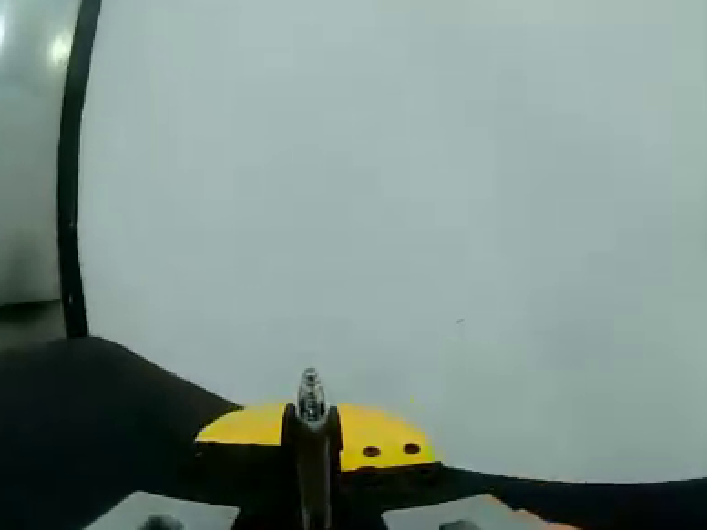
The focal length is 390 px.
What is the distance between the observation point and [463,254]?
0.33 m

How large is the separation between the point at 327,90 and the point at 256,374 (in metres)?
0.35

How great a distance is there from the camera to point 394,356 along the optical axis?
37.1cm

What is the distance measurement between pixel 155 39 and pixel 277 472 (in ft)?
2.29

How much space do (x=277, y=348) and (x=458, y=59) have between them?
0.36 metres

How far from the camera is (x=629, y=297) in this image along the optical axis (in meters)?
0.26

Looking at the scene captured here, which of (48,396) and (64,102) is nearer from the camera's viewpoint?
(48,396)

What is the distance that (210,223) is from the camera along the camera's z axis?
476 millimetres

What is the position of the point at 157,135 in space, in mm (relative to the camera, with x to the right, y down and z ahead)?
(-305, -198, 525)

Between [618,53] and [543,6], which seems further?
[543,6]

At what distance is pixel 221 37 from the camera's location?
439 millimetres

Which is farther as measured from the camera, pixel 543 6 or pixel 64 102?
pixel 64 102

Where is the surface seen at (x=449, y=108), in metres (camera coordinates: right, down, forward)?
(0.087, -0.136, 0.316)

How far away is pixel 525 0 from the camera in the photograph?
0.26 m

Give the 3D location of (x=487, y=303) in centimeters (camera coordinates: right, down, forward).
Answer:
(11.6, 3.5, 32.2)

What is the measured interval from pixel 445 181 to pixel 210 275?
1.069 ft

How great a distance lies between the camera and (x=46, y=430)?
325mm

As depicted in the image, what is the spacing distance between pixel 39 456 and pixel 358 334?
1.249 ft

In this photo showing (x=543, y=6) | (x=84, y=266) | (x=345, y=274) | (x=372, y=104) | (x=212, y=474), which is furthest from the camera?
(x=84, y=266)

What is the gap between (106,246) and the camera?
64.5cm

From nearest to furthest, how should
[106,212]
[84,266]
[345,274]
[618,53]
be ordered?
[618,53] → [345,274] → [106,212] → [84,266]

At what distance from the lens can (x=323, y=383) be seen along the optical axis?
41.5 centimetres

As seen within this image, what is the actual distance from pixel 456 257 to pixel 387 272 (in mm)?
68
